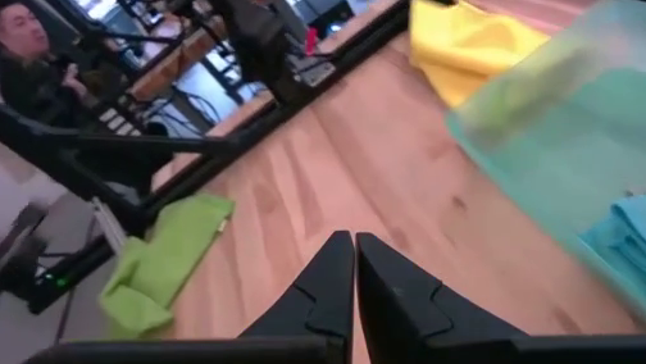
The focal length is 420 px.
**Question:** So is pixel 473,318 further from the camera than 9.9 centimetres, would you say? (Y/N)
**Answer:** N.

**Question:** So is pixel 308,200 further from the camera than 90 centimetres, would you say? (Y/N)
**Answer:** N.

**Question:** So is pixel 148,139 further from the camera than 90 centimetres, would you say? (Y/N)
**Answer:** N.

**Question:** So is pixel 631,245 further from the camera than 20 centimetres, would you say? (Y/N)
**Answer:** Y.

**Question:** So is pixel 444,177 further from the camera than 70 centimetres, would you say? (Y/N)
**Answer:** N.

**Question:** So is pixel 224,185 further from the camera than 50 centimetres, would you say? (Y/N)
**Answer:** Y.

